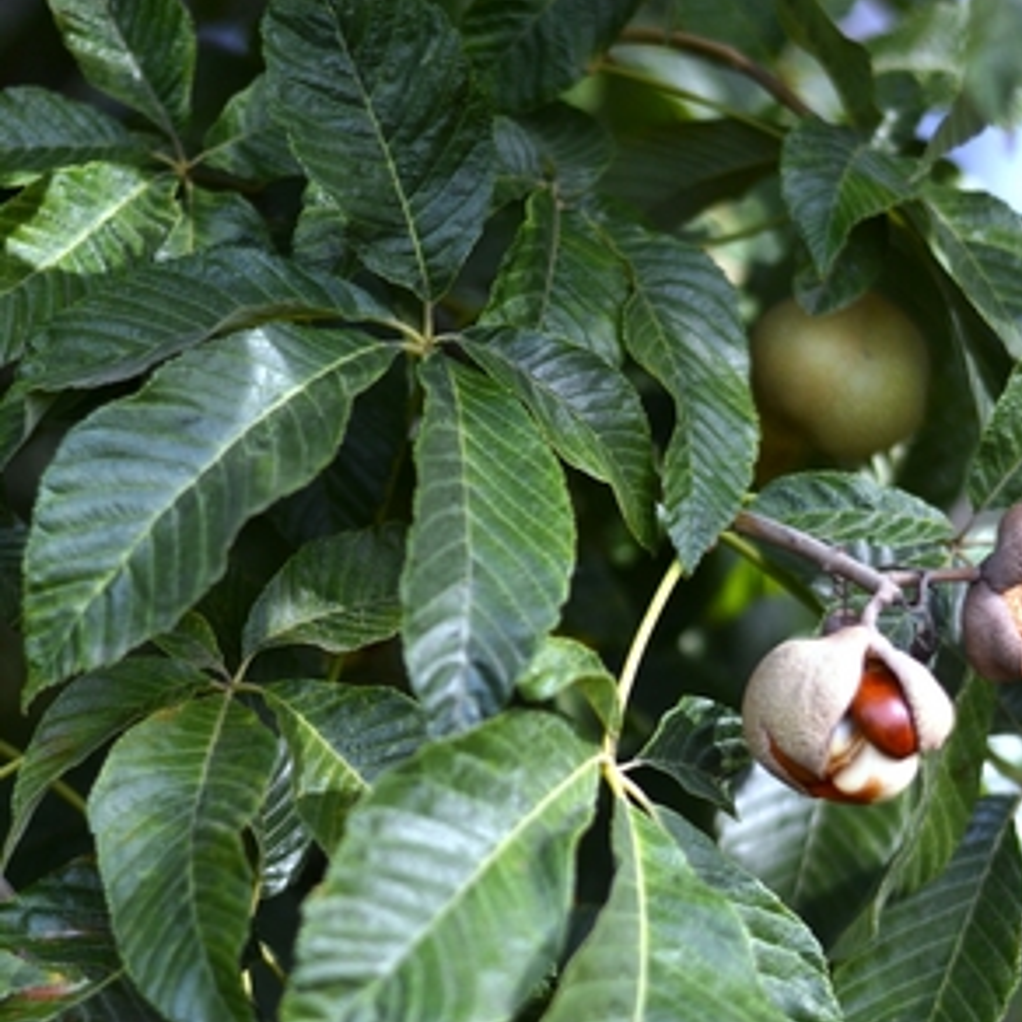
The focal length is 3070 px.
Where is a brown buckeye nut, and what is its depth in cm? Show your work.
Location: (845, 715)
Edges: (743, 708), (950, 722)
Size in pixels = √((950 − 743)² + (722 − 708)²) = 207 px
Real size ≈ 4.2 cm
Depth = focal length × real size ÷ size in pixels = 3070 × 4.2 ÷ 207 = 62.3 cm
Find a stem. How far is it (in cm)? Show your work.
Location: (845, 561)
Edges: (733, 526), (971, 582)
Size in pixels = √((971 − 733)² + (582 − 526)²) = 244 px
Real size ≈ 5.0 cm
Depth = focal length × real size ÷ size in pixels = 3070 × 5.0 ÷ 244 = 62.9 cm
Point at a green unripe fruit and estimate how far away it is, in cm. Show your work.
Location: (841, 379)
Edges: (754, 386), (929, 372)
Size in pixels = √((929 − 754)² + (386 − 372)²) = 176 px
Real size ≈ 4.5 cm
Depth = focal length × real size ÷ size in pixels = 3070 × 4.5 ÷ 176 = 78.5 cm
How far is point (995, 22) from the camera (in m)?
0.524
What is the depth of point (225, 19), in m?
0.996
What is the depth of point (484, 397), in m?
0.633
